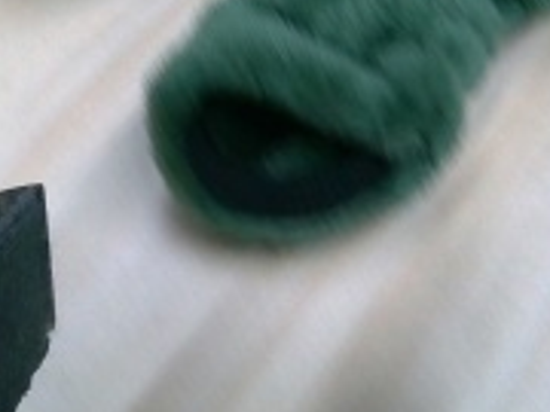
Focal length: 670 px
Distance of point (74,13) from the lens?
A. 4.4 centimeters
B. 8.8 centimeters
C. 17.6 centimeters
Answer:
C
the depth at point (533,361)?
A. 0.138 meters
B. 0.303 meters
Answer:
A
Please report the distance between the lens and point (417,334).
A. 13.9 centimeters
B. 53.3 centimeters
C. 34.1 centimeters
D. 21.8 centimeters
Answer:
A
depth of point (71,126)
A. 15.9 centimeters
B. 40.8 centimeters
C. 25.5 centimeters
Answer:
A
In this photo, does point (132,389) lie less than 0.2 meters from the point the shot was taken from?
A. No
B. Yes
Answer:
B
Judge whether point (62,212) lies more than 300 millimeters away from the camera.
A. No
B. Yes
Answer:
A
